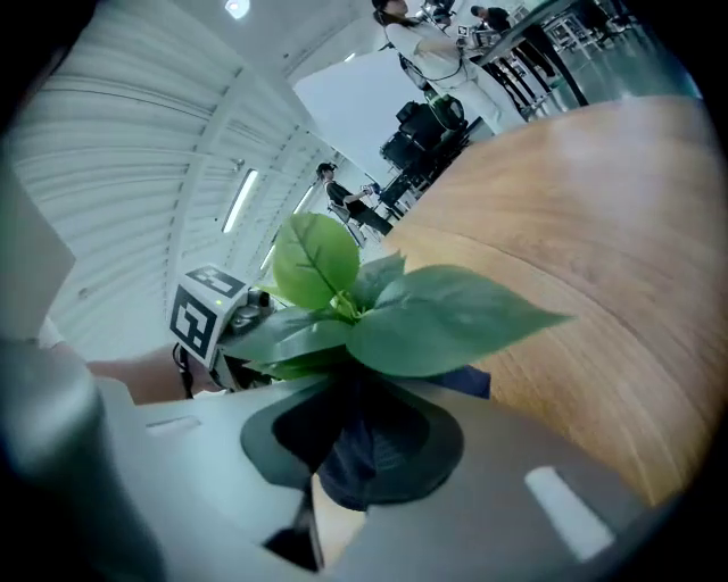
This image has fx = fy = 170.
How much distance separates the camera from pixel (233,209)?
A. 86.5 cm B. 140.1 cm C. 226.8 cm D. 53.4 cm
C
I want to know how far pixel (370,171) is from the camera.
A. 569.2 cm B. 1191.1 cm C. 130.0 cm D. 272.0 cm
D
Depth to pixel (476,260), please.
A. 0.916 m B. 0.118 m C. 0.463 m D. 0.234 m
D
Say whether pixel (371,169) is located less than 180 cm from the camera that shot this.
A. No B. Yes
A
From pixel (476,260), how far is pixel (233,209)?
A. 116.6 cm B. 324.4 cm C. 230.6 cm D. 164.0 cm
B
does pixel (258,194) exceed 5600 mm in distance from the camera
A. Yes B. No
B
